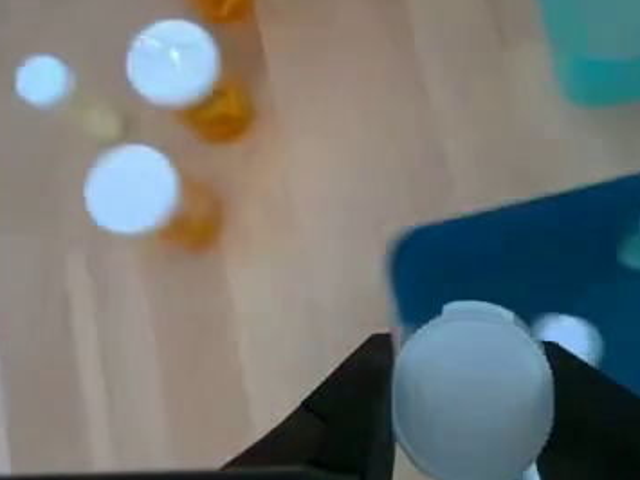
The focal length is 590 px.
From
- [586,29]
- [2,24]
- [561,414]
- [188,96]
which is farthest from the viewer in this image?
[2,24]

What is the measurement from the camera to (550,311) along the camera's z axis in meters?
0.300

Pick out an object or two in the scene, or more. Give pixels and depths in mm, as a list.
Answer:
- white cap (467, 396): 82 mm

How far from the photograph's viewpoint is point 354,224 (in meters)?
0.335

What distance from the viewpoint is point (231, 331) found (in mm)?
338

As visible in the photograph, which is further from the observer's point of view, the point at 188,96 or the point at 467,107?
the point at 467,107

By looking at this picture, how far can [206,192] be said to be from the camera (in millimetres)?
345

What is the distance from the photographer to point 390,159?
0.339 m

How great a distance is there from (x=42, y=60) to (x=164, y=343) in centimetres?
15.8

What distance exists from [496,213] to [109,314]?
0.228 meters

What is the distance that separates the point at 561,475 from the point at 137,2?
393 millimetres

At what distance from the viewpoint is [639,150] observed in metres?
0.307

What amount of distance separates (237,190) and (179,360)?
10.2 cm

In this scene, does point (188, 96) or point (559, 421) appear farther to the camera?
point (188, 96)

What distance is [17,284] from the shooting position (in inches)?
14.62

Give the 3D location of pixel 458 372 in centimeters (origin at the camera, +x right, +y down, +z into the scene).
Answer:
(2.0, 1.9, 8.3)

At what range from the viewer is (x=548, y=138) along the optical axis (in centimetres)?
32.1

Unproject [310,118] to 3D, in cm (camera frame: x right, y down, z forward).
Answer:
(-0.4, -7.2, 35.5)
